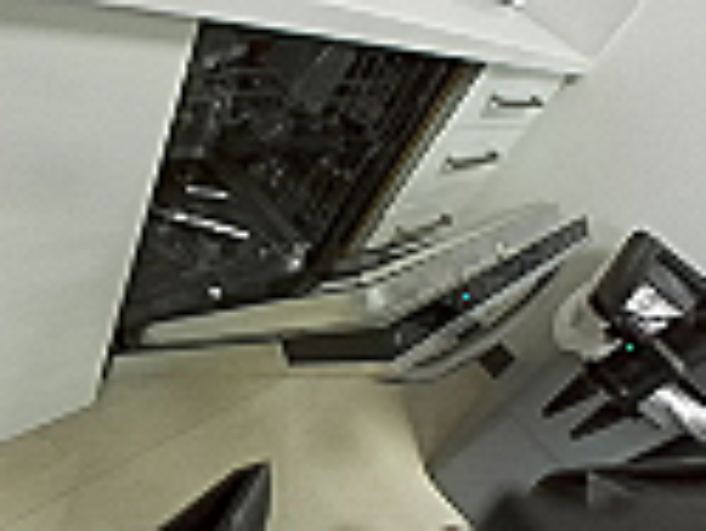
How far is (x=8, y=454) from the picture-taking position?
3.104ft

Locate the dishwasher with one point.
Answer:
[285, 183]

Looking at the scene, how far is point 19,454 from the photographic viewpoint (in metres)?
0.953

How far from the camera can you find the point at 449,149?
117.0 cm

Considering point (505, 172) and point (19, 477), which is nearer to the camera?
point (19, 477)

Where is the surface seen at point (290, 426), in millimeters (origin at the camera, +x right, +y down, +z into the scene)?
(-154, 399, 1266)

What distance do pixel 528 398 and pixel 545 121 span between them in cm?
76.0

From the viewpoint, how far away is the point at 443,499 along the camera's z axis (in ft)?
4.348

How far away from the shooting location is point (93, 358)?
0.879 meters

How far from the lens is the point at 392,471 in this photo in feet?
4.301

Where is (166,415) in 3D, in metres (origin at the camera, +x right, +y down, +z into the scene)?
(-0.415, 0.334, 1.135)

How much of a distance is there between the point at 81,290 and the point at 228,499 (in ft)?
2.524

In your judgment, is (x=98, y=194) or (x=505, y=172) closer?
(x=98, y=194)

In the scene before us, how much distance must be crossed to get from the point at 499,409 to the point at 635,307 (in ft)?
1.240

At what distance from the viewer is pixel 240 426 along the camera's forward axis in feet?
3.938

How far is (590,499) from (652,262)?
0.966 meters

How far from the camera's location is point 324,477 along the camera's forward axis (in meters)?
1.210

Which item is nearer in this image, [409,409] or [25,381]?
[25,381]
